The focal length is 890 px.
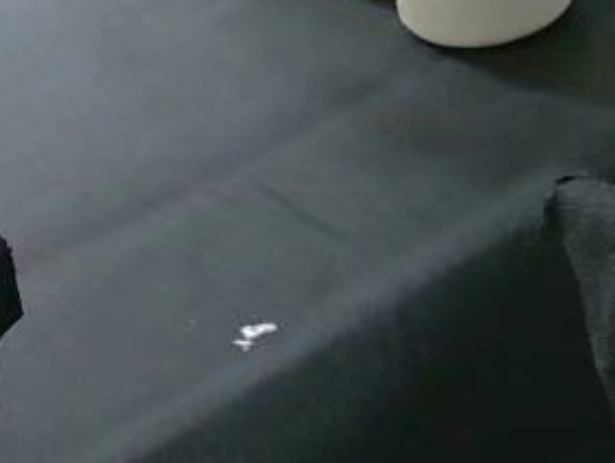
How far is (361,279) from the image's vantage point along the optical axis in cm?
19.3

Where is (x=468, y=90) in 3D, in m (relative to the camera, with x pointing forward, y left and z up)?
(0.234, -0.042, 0.037)

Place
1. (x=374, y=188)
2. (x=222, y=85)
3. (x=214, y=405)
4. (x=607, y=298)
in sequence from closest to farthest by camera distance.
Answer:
(x=607, y=298) → (x=214, y=405) → (x=374, y=188) → (x=222, y=85)

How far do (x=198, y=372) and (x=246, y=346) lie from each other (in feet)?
0.036

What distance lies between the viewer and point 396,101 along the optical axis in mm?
238

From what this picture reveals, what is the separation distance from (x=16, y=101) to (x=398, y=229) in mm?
155

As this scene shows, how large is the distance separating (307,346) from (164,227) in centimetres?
5.8

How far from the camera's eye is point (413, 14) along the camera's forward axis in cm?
24.9

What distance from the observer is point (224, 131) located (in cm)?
24.7

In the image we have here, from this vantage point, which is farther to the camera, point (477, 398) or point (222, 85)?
point (222, 85)

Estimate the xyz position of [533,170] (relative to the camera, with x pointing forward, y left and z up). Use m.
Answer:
(0.204, -0.050, 0.014)

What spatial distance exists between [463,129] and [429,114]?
0.040 feet

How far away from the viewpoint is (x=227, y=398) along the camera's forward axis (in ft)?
0.581

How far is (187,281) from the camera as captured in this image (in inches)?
8.04

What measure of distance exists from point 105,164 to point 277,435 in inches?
4.17

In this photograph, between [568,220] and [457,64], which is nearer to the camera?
[568,220]

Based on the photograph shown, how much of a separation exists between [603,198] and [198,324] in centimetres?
11.3

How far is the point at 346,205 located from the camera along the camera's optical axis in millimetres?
211

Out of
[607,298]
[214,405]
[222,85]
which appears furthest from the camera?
[222,85]

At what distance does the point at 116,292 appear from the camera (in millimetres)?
207

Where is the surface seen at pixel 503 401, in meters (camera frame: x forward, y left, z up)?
(0.192, -0.040, -0.035)

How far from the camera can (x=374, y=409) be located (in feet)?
0.593
